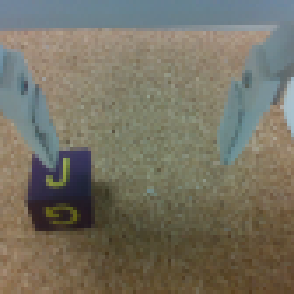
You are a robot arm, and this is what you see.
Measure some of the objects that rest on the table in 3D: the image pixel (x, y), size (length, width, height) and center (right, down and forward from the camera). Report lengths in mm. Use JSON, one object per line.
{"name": "purple letter cube", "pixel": [61, 197], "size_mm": [34, 34, 34], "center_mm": [-50, 27, 221]}

